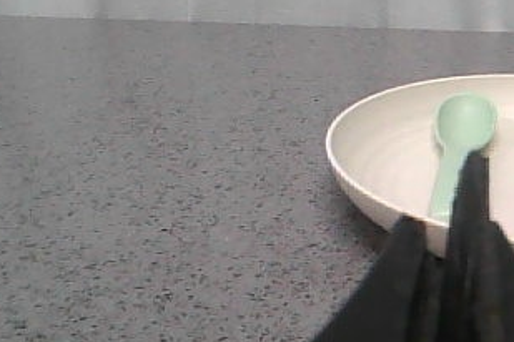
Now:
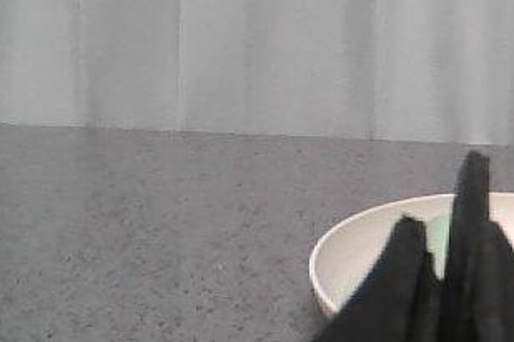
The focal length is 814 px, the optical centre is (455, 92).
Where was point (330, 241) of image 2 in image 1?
[344, 122]
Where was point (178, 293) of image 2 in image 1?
[197, 173]
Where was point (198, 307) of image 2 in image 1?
[217, 186]
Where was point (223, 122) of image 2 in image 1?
[234, 12]
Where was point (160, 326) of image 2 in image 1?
[180, 203]
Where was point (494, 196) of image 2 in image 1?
[512, 78]
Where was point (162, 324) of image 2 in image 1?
[181, 202]
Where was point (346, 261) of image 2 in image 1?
[363, 140]
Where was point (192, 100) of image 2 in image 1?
out of view
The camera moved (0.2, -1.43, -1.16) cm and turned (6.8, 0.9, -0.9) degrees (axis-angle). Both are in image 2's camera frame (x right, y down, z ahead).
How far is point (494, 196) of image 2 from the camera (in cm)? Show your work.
Same point in image 1: (512, 78)
Lens distortion: small
Corrected for the turn = (512, 78) rotated by (-6.8, -0.9, 0.9) degrees = (499, 176)
Shift in y = 176 - 196 = -20 px
Pixels from centre = 176 - 92 = 84 px
Depth = (focal length * move down - pixels from centre * move ahead) / shift = (814 * (-1.43) - 84 * (-1.16)) / (-20) = (-1164.02 - (-97.44)) / (-20) = -1066.58 / (-20) = 53.3 cm
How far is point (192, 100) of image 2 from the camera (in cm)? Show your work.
Same point in image 1: out of view, so can't triangulate
Depth ~ 76.4 cm
